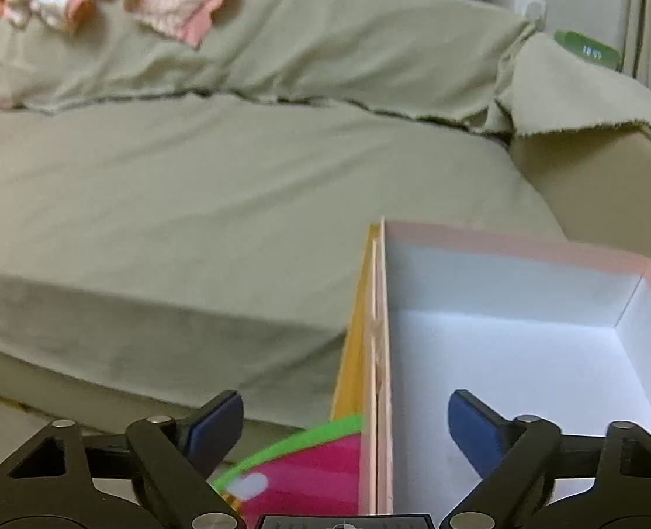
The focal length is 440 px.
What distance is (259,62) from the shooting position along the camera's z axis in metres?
0.836

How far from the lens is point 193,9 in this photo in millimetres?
775

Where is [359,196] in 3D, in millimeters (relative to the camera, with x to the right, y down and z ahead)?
(41, -85, 541)

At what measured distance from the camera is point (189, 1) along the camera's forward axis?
0.764 m

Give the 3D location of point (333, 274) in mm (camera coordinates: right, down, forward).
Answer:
(8, 10, 438)

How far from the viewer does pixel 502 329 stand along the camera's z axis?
246 mm

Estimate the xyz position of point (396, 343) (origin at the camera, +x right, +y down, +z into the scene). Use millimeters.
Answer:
(39, 43, 237)

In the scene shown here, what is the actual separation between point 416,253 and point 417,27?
0.721 meters

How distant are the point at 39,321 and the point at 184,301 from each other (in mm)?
229

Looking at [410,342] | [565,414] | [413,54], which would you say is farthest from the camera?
[413,54]

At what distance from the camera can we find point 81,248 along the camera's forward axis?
0.452 m

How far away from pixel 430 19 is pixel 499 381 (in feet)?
2.602

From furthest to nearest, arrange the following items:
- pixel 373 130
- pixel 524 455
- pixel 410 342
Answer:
1. pixel 373 130
2. pixel 410 342
3. pixel 524 455

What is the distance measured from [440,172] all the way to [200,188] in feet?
1.126

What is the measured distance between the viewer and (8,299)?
0.450m

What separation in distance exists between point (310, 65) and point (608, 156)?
60.7cm

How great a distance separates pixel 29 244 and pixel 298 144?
0.408 meters

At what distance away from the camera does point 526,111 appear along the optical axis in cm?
62.6

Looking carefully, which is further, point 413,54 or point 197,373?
point 413,54

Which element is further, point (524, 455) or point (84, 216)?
point (84, 216)

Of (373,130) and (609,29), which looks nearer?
(373,130)

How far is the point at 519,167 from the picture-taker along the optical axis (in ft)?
2.426

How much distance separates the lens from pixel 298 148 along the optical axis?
0.636 meters
